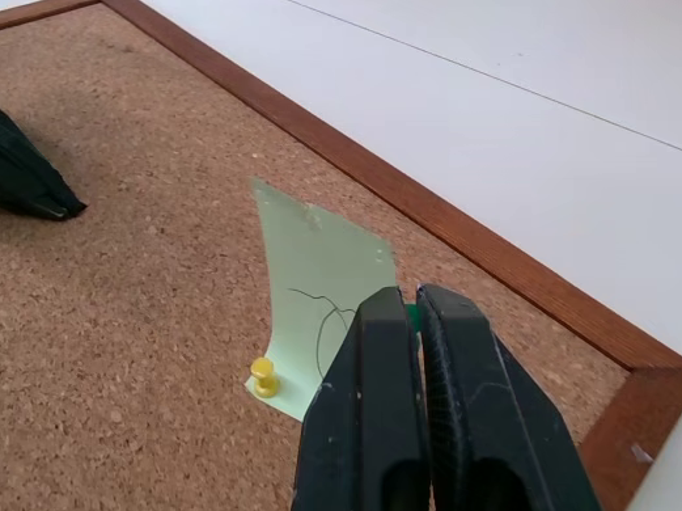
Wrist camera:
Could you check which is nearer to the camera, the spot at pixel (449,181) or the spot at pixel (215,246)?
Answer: The spot at pixel (215,246)
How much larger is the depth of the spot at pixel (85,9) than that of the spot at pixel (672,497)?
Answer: Approximately 0.174m
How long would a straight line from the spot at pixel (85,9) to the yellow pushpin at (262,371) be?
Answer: Approximately 0.284m
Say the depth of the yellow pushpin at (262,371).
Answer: Approximately 0.147m
